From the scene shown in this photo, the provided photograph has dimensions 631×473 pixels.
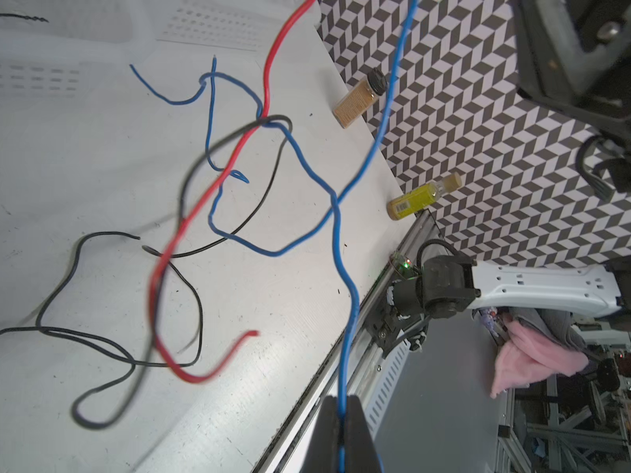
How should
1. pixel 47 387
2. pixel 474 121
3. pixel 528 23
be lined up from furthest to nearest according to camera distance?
1. pixel 474 121
2. pixel 47 387
3. pixel 528 23

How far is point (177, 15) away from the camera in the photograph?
12.40 inches

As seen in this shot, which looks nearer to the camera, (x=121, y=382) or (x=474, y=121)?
(x=121, y=382)

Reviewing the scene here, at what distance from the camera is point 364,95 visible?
501mm

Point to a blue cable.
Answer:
(355, 303)

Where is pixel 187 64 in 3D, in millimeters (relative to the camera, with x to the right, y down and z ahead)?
(-167, -212, 383)

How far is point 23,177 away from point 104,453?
22.1cm

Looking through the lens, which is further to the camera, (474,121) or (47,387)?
(474,121)

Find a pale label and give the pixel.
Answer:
(404, 207)

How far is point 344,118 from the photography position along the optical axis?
0.544 m

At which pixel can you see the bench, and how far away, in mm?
(50, 184), 253 mm

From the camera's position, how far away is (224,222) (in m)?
0.342

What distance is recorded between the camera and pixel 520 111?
50.1 centimetres

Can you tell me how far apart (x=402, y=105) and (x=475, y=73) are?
0.490 feet

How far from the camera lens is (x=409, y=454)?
0.372m

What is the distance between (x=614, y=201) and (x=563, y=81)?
545mm

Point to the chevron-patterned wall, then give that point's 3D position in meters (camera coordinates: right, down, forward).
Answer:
(501, 143), at (0.386, -0.180, 0.537)

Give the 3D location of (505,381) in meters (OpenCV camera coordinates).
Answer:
(0.451, 0.321, 0.578)

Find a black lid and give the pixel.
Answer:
[377, 81]

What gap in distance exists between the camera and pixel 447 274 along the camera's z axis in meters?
0.374

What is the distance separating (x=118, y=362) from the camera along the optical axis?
0.236 m
